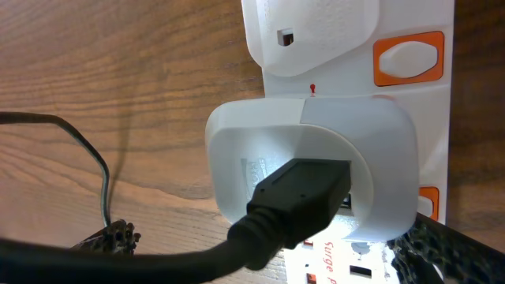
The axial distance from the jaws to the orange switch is 1.6 centimeters.
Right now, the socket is 9.0 centimeters from the gripper tips.
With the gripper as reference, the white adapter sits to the right.
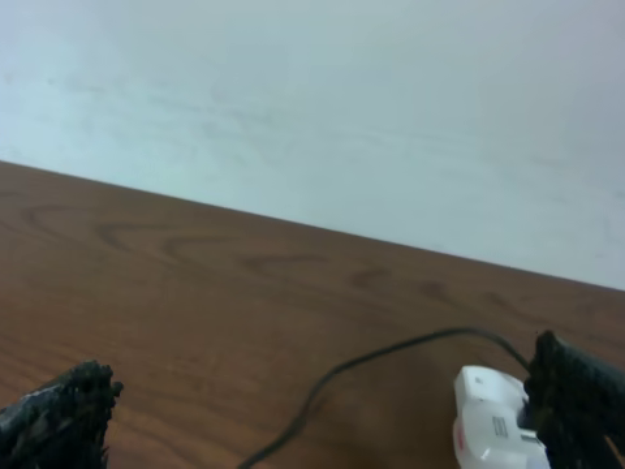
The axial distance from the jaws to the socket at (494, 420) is 16.0 centimeters.
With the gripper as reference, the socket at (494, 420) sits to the right.
